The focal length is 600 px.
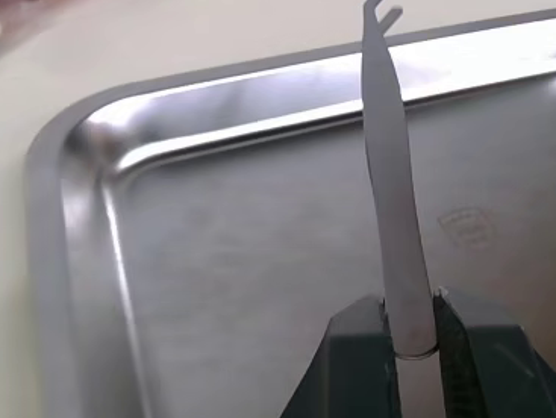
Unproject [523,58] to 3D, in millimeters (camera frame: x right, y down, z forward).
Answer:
(127, -79, 299)

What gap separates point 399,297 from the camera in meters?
0.097

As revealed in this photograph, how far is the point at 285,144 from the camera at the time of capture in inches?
10.93

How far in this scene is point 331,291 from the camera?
0.692 feet

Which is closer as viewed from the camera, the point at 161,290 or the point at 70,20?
the point at 161,290

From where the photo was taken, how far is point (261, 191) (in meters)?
0.255

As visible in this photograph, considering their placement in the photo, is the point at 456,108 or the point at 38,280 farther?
the point at 456,108

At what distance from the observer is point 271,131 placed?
0.280m

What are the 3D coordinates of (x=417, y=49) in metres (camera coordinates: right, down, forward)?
(0.068, -0.077, 0.285)

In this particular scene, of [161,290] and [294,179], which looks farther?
[294,179]

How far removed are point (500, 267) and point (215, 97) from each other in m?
0.142

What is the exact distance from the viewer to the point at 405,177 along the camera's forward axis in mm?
108

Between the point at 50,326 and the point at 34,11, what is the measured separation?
0.937 ft

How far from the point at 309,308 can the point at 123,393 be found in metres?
0.066

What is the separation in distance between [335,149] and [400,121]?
158 millimetres

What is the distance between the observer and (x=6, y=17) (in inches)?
15.18

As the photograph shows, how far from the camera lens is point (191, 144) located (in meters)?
0.272
